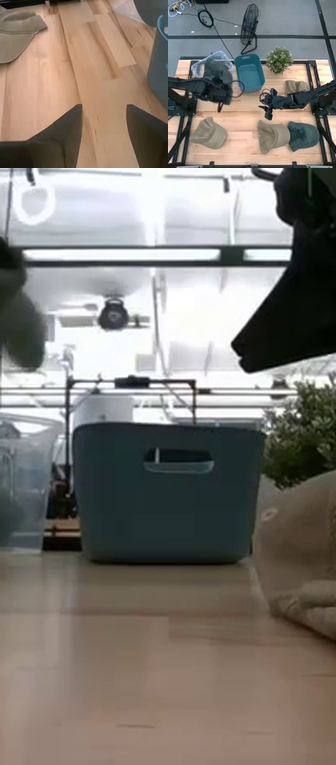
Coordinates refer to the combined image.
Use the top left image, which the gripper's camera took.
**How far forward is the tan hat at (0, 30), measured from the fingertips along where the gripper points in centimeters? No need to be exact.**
25cm

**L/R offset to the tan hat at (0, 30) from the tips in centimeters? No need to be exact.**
left by 21cm

